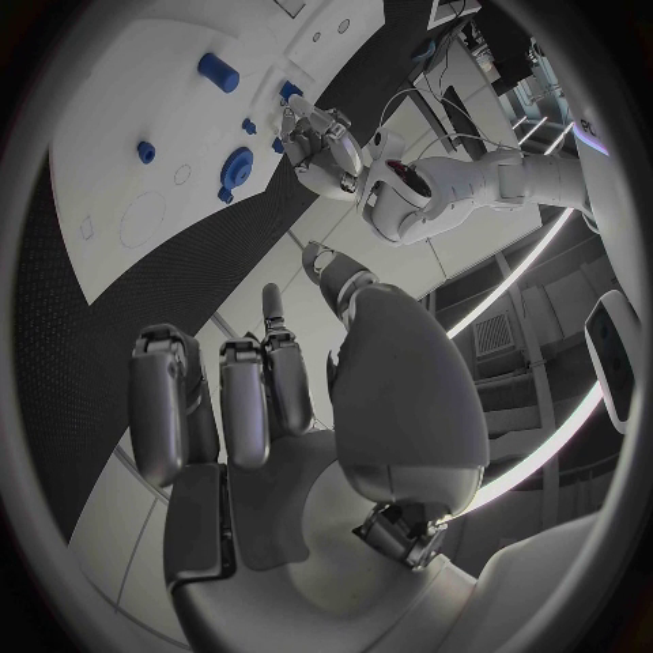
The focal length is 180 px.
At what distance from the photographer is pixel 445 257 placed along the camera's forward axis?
1.289 m

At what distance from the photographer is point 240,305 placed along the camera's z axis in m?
1.095

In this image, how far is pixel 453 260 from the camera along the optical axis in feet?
4.196

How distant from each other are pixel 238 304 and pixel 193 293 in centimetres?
67.7

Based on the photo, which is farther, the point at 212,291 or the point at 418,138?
the point at 418,138

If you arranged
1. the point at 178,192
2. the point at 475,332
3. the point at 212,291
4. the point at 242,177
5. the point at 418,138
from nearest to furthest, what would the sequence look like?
the point at 178,192, the point at 242,177, the point at 212,291, the point at 418,138, the point at 475,332

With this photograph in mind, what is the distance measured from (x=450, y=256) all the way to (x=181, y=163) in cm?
171.9

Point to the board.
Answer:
[123,124]

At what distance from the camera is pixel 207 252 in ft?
1.200

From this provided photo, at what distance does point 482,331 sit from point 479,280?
94.4 centimetres

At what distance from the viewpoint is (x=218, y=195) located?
0.243m

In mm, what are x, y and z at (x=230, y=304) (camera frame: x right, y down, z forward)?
(-580, -114, 1084)

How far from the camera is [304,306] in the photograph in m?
1.197

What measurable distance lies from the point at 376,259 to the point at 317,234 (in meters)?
0.489

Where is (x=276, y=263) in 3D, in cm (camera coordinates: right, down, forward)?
(-29.2, -33.2, 115.7)

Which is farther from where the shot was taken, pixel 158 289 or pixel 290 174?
pixel 290 174

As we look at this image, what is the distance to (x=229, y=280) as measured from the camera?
71.4cm

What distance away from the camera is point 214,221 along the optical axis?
299mm
